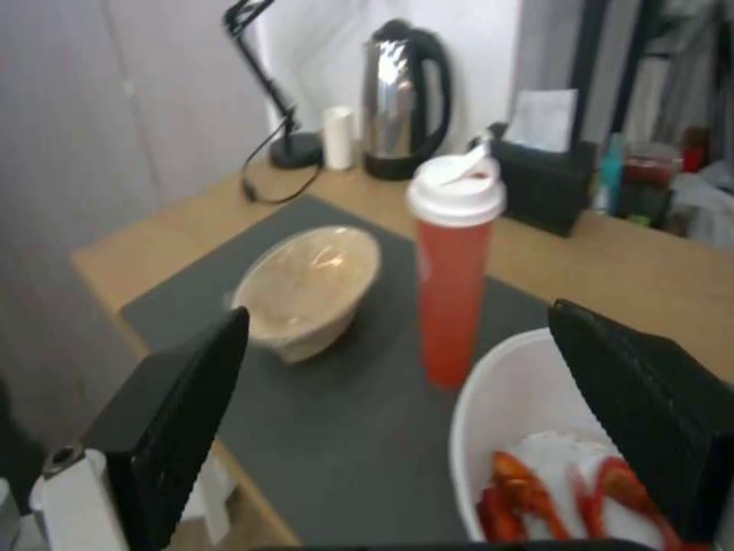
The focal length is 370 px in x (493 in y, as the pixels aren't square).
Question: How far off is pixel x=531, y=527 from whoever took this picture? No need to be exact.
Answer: 34 cm.

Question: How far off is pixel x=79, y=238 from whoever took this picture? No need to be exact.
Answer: 116 cm.

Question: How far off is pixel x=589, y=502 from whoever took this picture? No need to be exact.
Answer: 34 cm.

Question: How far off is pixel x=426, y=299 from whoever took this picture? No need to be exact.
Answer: 40 cm.

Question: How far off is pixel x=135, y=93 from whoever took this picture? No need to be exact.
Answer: 112 cm.

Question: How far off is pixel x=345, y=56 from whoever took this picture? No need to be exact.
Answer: 103 cm.

